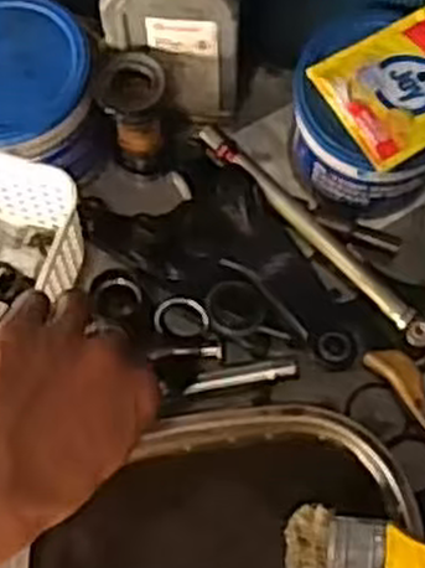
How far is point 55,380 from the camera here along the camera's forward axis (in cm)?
45.5

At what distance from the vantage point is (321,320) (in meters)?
0.584

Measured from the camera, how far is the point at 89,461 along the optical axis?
451mm

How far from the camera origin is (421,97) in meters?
0.564

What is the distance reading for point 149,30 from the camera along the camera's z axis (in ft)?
1.869

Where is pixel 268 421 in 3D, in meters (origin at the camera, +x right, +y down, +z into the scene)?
(0.033, 0.080, 0.577)

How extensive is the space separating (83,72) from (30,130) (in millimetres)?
47

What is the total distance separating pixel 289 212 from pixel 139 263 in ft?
0.331

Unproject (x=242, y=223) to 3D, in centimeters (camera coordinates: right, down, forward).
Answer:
(1.9, -3.8, 61.3)

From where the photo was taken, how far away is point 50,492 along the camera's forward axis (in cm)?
43.9

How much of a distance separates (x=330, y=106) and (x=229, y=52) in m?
0.071

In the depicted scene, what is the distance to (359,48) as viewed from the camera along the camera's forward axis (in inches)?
22.65

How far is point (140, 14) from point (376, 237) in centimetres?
20.8

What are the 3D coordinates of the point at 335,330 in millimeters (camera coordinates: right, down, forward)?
(74, 28, 582)

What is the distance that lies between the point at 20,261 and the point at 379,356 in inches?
9.28

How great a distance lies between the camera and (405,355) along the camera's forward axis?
1.971ft

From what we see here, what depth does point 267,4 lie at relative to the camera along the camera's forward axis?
0.640m
